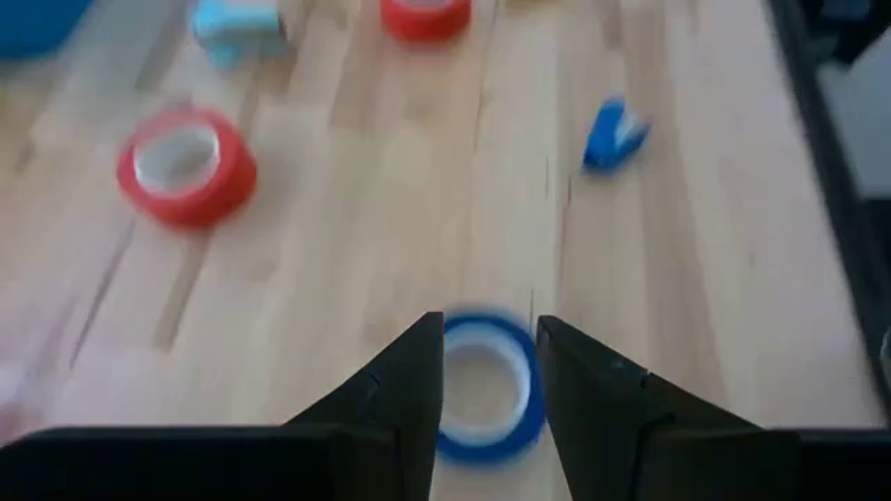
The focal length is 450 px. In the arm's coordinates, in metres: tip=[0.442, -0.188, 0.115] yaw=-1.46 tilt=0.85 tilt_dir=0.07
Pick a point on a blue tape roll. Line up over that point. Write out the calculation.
Blue tape roll: at (486, 394)
Spot straight below the gripper: (463, 406)
Gap right in the picture ≈ 0.011 m
Gap up in the picture ≈ 0.005 m
Picture right, in the arm's axes = (cos(yaw), sin(yaw)) = (cos(-1.46), sin(-1.46)) = (0.111, -0.994)
Picture up, in the arm's axes = (-sin(yaw), cos(yaw)) = (0.994, 0.111)
Move = gap right × picture right + gap up × picture up = 0.011 × (0.111, -0.994) + 0.005 × (0.994, 0.111) = (0.006, -0.010) m
Target = tip + move = (0.442, -0.188) + (0.006, -0.010) = (0.448, -0.198) m
Length of the move = √(0.006² + (-0.010)²) = 0.012 m
Lined up before moving (within 0.02 m)? 0.012 < 0.02, so yes
